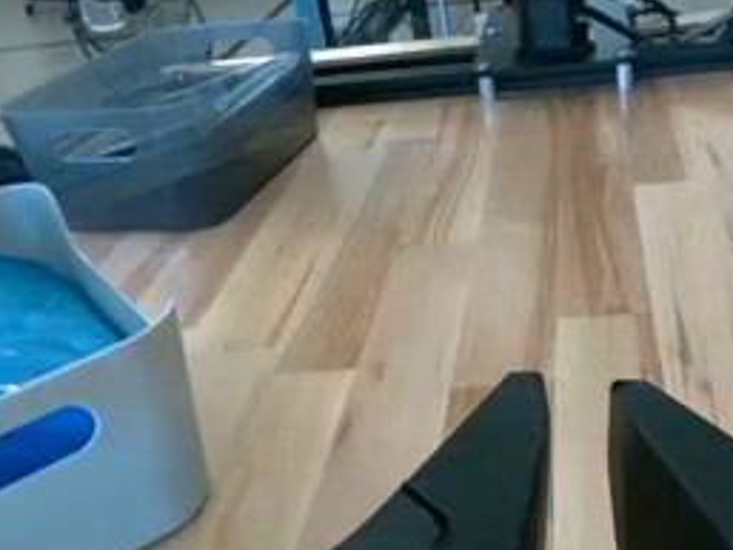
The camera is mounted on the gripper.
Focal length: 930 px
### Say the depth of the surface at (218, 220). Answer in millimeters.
Somewhere near 608 mm.

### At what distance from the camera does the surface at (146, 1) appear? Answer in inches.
Estimated at 159.6 in.

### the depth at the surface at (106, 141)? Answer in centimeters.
The depth is 60.0 cm.

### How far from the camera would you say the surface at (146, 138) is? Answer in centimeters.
Its depth is about 59.6 cm.

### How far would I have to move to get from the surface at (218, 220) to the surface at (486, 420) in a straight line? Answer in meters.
I'd say 0.529 m.

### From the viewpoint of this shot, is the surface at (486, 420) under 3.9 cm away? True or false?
false

